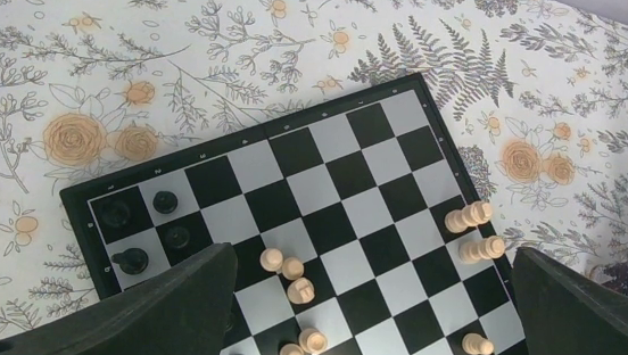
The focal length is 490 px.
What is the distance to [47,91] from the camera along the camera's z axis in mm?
379

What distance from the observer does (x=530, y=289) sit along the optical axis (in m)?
0.12

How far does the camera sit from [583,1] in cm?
47.1

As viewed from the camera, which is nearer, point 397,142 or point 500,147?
point 397,142

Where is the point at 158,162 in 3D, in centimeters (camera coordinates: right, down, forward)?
(-10.7, -1.0, 36.2)

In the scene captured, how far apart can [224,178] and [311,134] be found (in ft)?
0.24

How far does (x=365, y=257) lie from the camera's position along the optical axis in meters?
0.36

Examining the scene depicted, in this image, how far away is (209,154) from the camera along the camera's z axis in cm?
36.8

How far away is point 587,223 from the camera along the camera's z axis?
0.42 metres

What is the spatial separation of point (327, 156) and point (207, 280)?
0.844 feet

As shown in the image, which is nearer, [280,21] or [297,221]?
[297,221]

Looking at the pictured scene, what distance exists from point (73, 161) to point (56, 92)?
52mm

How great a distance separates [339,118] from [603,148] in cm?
26.4

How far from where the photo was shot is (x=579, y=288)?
98 millimetres

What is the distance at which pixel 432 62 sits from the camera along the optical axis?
43.3 cm

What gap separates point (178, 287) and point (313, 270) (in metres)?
0.25

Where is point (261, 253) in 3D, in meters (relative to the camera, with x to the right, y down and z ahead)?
(-0.036, 0.054, 0.354)

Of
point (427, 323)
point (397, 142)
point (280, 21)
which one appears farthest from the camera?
point (280, 21)

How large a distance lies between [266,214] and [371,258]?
0.275 ft

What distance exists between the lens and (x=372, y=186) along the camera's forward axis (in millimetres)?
379

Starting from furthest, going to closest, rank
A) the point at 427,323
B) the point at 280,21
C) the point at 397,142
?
the point at 280,21 → the point at 397,142 → the point at 427,323

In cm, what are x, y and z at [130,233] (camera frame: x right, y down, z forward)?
(-12.1, 3.8, 34.6)
